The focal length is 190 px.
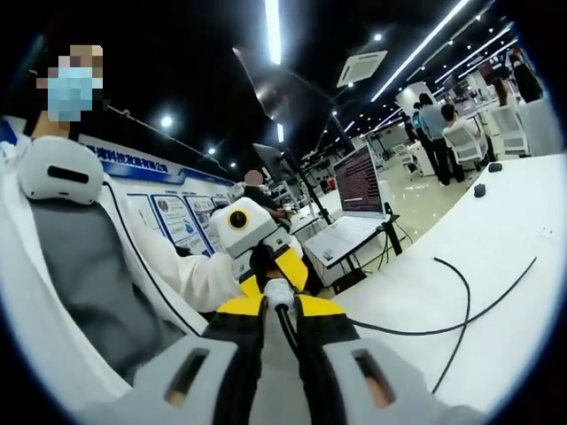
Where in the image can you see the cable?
(443, 330)

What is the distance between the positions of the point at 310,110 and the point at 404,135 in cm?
595.0

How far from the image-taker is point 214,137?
318.9 centimetres

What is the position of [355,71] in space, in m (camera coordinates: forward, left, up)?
(2.392, -1.272, 2.512)

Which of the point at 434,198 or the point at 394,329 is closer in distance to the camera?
the point at 394,329

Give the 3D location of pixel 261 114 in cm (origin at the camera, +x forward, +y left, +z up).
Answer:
(320.8, 41.5, 190.1)

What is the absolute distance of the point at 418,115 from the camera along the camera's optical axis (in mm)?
2334

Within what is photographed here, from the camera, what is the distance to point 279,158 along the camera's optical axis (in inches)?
64.20

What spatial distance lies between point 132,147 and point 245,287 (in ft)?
8.645

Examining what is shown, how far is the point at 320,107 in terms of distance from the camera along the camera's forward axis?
1.470 feet

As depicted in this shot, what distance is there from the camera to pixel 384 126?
483.3 cm

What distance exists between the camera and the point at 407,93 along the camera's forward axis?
3.980 m

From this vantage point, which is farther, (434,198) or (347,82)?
(347,82)

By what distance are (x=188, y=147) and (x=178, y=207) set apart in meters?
1.363

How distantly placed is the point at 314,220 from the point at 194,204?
6.406 feet

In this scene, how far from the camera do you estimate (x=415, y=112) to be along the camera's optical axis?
2433mm

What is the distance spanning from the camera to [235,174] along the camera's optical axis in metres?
5.012

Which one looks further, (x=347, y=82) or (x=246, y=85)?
(x=347, y=82)
